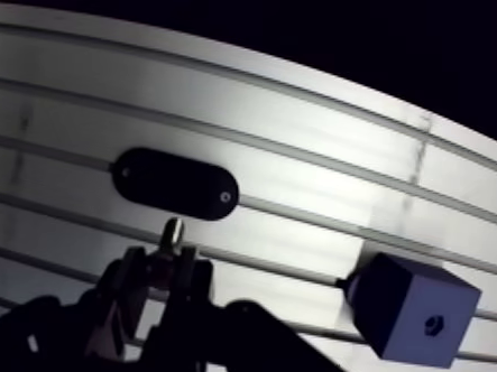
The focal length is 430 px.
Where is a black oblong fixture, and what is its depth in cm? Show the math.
Position in the image: (167, 182)
Edges: (111, 168), (238, 199)
Size in the image = √((238 − 111)² + (199 − 168)²) = 131 px
True size ≈ 10.5 cm
Depth = focal length × true size ÷ size in the image = 430 × 10.5 ÷ 131 = 34.5 cm
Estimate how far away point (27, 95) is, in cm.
32.6
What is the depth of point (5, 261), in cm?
35.1
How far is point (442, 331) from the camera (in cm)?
31.9
